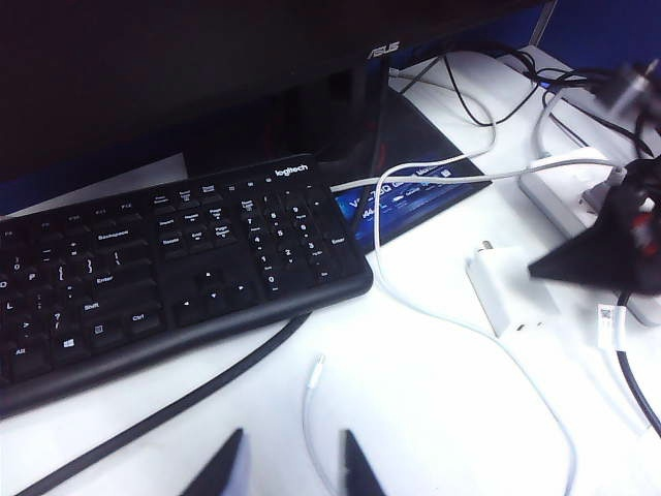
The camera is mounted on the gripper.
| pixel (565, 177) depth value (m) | 0.458 |
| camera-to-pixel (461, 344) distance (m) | 0.359 |
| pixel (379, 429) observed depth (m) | 0.316 |
